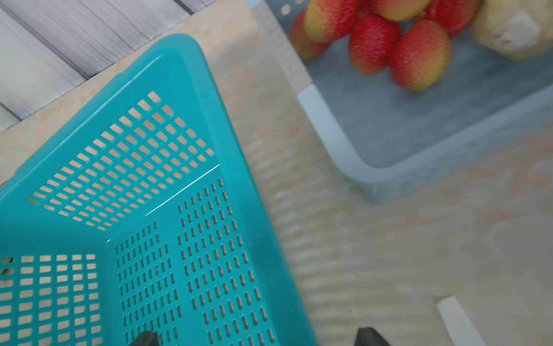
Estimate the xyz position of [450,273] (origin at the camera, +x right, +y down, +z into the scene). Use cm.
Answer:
(10.9, 6.0, 16.2)

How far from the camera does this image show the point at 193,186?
250 mm

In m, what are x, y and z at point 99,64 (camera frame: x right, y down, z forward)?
(-0.295, -0.166, 0.393)

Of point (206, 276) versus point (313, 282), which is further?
point (206, 276)

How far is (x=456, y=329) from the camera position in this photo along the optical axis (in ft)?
0.500

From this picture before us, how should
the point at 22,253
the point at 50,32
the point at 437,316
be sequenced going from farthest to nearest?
the point at 50,32
the point at 22,253
the point at 437,316

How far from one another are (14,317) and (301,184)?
0.266m

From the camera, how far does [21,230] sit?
209 mm

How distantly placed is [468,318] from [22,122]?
2.400 feet

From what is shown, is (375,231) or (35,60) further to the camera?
(35,60)

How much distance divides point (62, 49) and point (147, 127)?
32.1cm

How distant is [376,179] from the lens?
0.384 ft

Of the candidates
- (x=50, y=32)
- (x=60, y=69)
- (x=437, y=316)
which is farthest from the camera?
(x=60, y=69)

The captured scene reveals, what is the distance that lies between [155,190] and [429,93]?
0.255m

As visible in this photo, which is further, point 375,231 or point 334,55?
point 334,55

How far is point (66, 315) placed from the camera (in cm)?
20.7

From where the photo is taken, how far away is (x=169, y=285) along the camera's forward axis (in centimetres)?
22.4

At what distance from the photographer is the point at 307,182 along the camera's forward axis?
0.210 metres

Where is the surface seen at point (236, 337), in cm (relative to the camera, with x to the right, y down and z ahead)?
(-3.3, 12.5, 18.7)

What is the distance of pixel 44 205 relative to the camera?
21.0 centimetres

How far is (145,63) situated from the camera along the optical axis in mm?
169

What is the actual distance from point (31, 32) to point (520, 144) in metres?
0.571

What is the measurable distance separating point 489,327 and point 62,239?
0.359 metres
